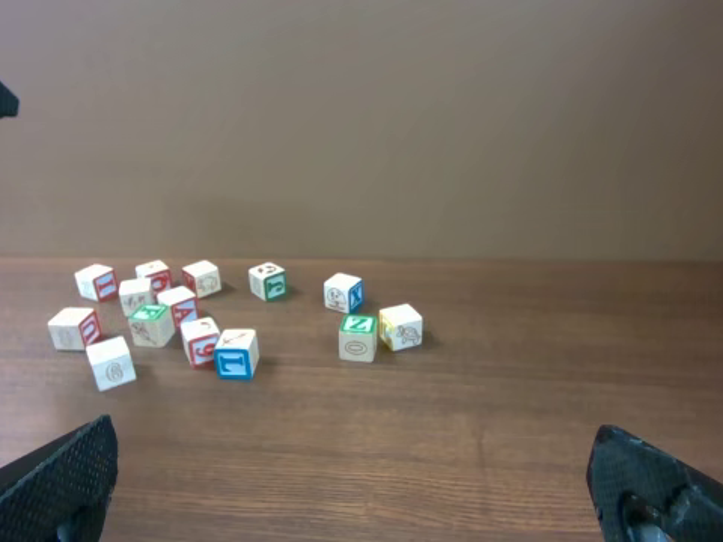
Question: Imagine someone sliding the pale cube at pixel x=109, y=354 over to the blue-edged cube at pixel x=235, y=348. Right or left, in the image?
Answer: right

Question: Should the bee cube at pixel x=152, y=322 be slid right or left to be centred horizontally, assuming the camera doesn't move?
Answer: right

